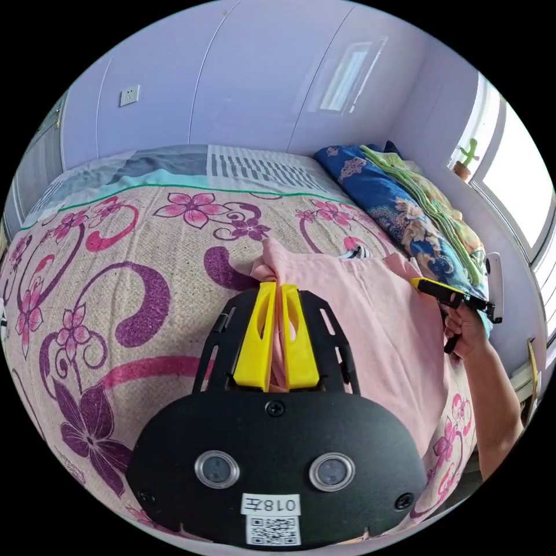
Tell me the distance between the camera and point x=355, y=225. Answer in cm.
Answer: Roughly 44.0 centimetres.
Guess how far point x=227, y=375 is from the lens. Answer in cm.
Answer: Roughly 6.2 centimetres.
What's the spatial distance between point x=169, y=309 and point x=227, y=375? Answer in cm.
Answer: Roughly 14.9 centimetres.
How much more distant from the viewpoint is point x=304, y=226 than point x=169, y=309? Answer in cm.
Answer: Roughly 19.1 centimetres.
depth of point x=205, y=247
Answer in cm.
Answer: Roughly 24.0 centimetres.
Depth to point x=408, y=212, please. Answer in cm.
Answer: Roughly 42.8 centimetres.
